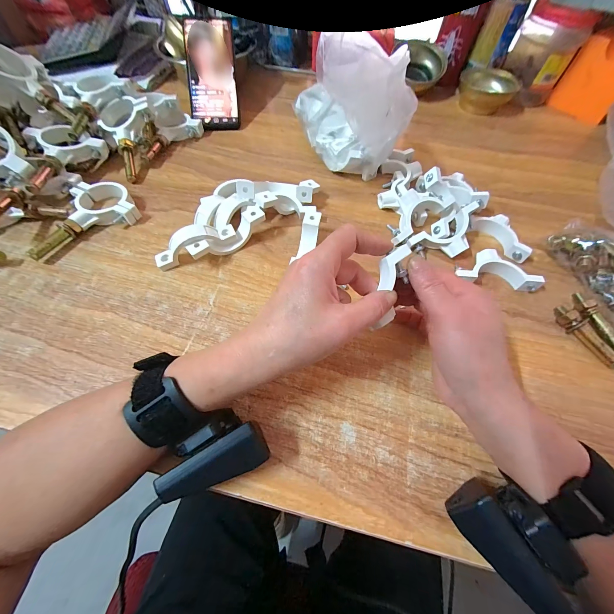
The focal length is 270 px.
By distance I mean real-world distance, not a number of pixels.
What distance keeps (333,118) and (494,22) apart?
369 mm

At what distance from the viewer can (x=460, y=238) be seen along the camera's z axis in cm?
30.4

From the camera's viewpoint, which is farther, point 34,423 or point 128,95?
point 128,95

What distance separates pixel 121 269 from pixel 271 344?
232mm

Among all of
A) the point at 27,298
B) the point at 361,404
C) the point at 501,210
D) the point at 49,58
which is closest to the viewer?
the point at 361,404

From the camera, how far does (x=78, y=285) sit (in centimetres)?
28.8

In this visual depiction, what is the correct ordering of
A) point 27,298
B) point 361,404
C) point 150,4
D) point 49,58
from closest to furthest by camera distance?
point 361,404 < point 27,298 < point 49,58 < point 150,4

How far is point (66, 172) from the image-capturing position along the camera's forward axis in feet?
1.16

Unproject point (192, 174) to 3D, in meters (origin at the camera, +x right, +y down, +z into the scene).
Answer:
(-0.162, -0.187, 0.389)

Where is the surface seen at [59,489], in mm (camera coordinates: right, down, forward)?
(-141, 104, 155)

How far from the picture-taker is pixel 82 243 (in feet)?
1.04

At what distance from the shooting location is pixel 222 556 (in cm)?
38.5

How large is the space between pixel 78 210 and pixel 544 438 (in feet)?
1.55

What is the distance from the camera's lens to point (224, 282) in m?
0.29

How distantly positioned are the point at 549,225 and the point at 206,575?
0.64 metres

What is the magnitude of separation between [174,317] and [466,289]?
258mm

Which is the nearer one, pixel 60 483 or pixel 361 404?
pixel 60 483

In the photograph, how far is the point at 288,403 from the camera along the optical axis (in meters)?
0.23

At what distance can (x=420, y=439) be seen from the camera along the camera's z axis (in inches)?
8.58

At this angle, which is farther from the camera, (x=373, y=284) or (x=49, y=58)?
(x=49, y=58)

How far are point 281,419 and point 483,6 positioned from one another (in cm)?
69.1

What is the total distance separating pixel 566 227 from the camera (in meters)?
0.33

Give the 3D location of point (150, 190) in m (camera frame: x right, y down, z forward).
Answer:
(-0.212, -0.157, 0.373)
